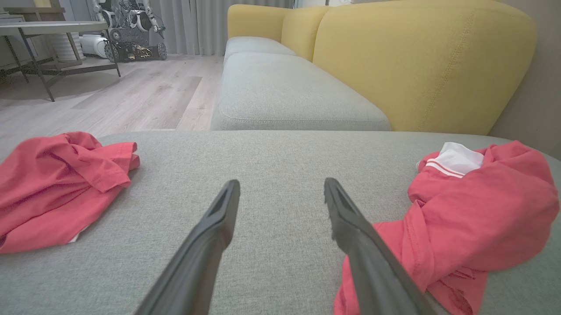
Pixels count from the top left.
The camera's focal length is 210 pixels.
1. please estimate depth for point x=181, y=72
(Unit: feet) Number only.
7.6
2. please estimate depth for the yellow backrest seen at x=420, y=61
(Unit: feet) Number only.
2.0
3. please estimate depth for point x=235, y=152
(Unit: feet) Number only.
1.2
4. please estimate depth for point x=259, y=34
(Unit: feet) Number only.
8.3
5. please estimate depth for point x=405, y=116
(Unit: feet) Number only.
2.2
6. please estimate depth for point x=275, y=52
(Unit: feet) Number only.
5.3
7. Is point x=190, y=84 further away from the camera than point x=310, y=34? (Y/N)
Y
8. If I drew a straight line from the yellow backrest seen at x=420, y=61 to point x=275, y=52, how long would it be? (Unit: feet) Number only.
4.1
